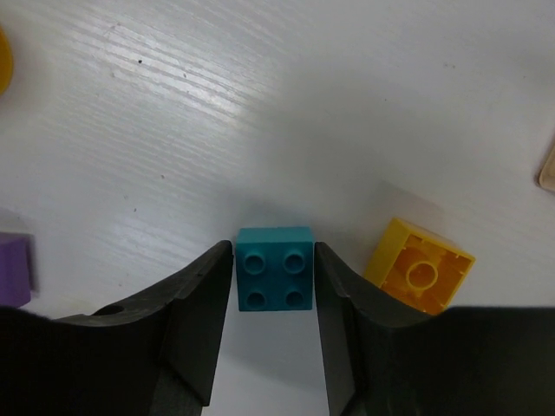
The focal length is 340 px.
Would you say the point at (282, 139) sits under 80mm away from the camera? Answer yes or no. No
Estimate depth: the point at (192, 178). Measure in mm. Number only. 149
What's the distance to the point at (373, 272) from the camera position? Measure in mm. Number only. 151
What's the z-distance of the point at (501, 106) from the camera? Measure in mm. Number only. 144
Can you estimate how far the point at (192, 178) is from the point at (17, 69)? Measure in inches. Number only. 3.2
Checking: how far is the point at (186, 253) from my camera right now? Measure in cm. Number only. 15.7
